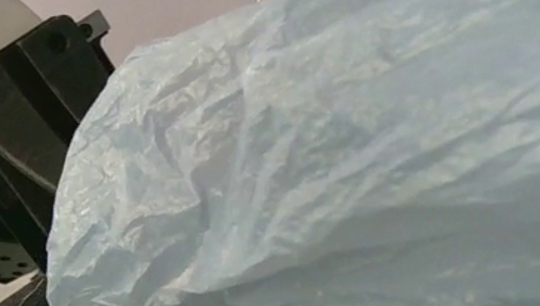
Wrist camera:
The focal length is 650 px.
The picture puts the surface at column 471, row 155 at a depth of 8 cm.
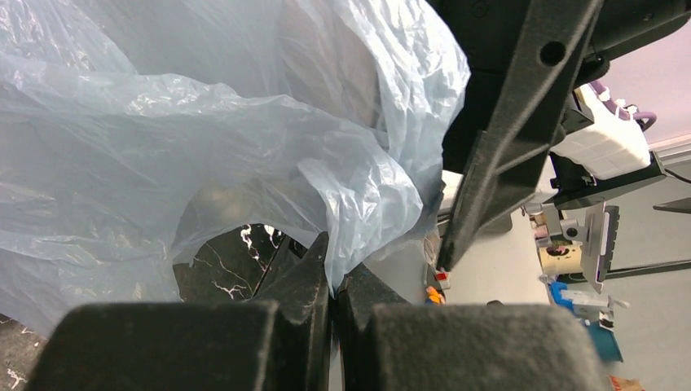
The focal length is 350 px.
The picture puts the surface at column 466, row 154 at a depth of 17 cm.
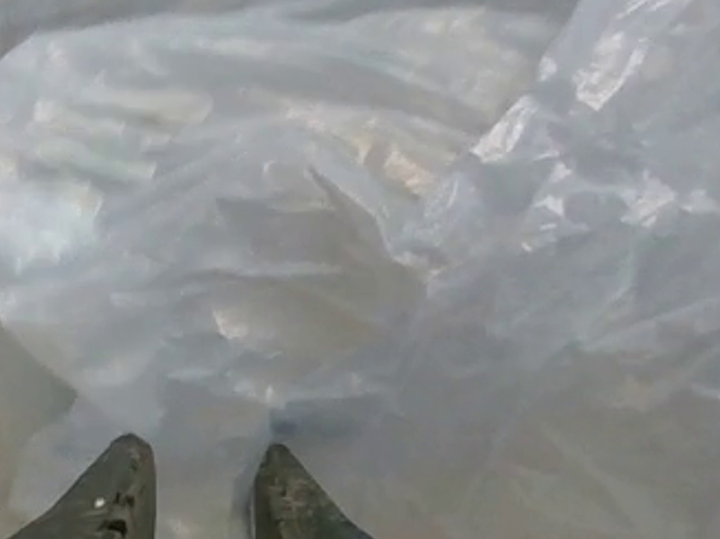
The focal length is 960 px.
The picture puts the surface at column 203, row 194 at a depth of 15 cm.
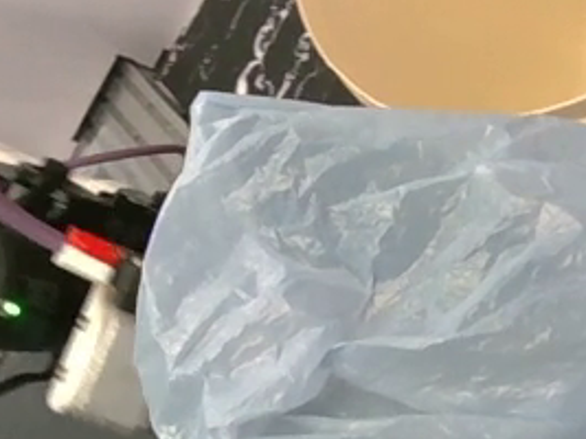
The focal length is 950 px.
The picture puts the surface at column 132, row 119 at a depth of 91 cm.
